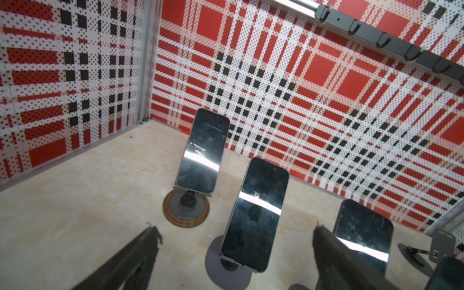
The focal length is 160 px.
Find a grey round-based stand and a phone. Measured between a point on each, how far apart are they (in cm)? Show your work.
Grey round-based stand: at (231, 279), depth ≈ 25.8 cm
Phone: at (253, 221), depth ≈ 24.4 cm
Difference in the image plane ≈ 9.8 cm
Depth difference = 25.8 - 24.4 = 1.4 cm
Total distance = sqrt(difference in the image plane^2 + depth difference^2) = sqrt(9.8^2 + 1.4^2) = 9.9 cm
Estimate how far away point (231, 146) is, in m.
0.67
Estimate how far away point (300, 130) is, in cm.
59.6
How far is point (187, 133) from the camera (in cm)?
64.4
